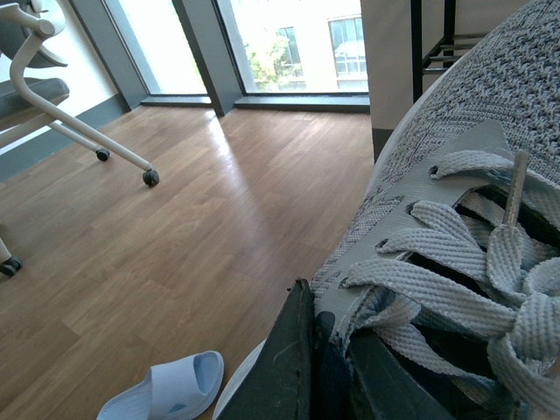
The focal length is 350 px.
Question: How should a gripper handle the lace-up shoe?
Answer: Grip it gently but firmly, without snagging the laces.

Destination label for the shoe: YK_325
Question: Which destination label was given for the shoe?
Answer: YK_325

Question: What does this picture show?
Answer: It shows a close-up of a grey lace-up shoe beside a dark gripper, in a room with a wood-look floor, a wheeled chair and large windows.

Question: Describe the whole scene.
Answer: A grey lace-up shoe with pale laces fills the right side of the view, with dark gripper parts touching it at the bottom. Beyond it is a wood-look floor with a pale slide sandal and a chair on casters. Bright windows at the back look out on a building and some greenery.

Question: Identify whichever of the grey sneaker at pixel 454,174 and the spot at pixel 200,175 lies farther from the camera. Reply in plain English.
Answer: Probably the spot at pixel 200,175.

